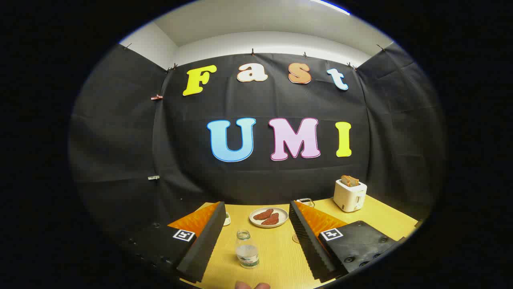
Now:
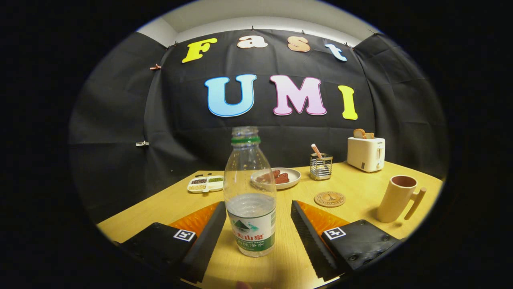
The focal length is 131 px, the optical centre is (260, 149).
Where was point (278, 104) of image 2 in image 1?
[275, 150]
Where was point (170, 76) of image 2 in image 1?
[173, 110]
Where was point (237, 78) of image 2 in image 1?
[237, 121]
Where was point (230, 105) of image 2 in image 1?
[231, 151]
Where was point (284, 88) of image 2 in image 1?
[282, 133]
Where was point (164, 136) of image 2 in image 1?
[172, 170]
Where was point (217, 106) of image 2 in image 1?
[220, 152]
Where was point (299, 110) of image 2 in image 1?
[295, 155]
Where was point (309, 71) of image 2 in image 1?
[308, 109]
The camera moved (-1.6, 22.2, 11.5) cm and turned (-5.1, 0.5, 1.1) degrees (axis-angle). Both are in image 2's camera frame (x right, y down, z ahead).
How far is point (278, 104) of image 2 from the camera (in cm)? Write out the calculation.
Match in image 1: (275, 150)
Lens distortion: too large to triangulate
Depth by eye ≈ 71.0 cm
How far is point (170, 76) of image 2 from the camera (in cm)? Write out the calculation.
Match in image 1: (173, 110)
Lens distortion: too large to triangulate
Depth by eye ≈ 64.6 cm
